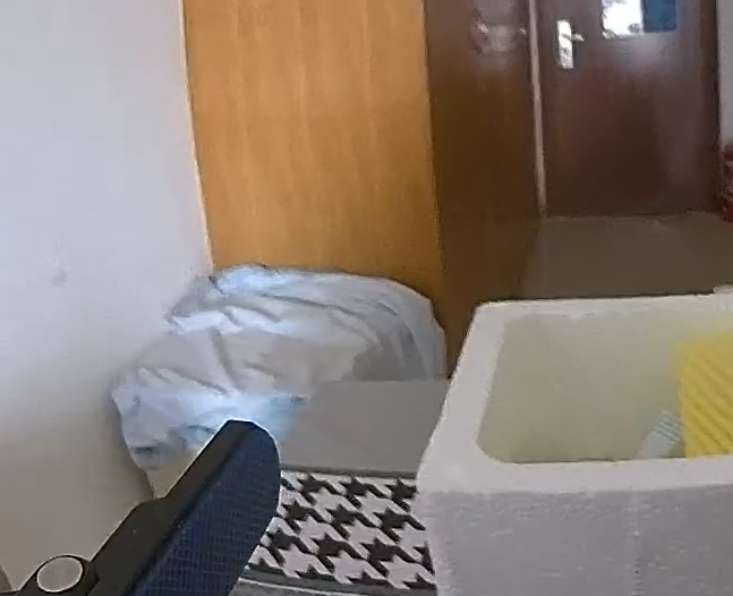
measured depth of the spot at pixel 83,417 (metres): 1.251
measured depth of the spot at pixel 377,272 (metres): 1.589
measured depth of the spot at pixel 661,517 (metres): 0.204
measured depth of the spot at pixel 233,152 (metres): 1.597
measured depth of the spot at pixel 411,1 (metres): 1.350
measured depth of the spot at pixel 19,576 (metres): 1.041
